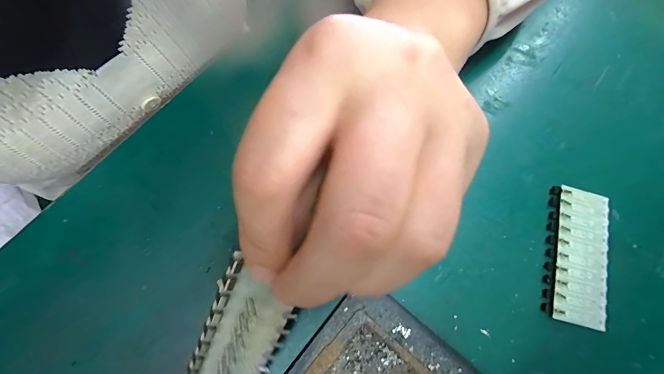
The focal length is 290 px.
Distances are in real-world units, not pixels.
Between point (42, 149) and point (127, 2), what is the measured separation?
111mm

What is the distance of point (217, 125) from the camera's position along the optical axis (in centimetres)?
19.9

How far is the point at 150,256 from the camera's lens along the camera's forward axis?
0.586 ft

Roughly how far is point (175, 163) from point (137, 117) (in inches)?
2.63

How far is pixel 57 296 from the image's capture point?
0.177 m

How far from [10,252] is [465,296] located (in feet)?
0.907

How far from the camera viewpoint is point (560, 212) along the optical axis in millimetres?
181

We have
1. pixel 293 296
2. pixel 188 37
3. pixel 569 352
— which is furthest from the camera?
pixel 188 37

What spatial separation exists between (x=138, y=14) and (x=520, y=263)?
0.936 feet

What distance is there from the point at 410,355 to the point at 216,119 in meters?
0.186

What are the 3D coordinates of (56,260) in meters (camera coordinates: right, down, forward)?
(-0.170, 0.045, 0.181)

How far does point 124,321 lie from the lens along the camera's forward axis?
6.87 inches

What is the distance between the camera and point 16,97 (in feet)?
0.554

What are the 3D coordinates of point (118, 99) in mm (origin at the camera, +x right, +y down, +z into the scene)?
(-151, -62, 206)

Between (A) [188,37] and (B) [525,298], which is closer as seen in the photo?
(B) [525,298]

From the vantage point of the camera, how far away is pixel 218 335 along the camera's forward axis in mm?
112

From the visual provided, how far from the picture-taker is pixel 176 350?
16.9cm

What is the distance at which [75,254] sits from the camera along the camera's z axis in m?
0.181

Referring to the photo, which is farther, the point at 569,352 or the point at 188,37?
the point at 188,37

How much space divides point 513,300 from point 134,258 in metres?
0.230

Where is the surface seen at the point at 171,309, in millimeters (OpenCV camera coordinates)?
(-95, 72, 173)

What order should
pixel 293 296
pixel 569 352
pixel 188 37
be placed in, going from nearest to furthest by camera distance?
pixel 293 296, pixel 569 352, pixel 188 37

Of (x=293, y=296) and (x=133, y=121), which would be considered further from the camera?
(x=133, y=121)
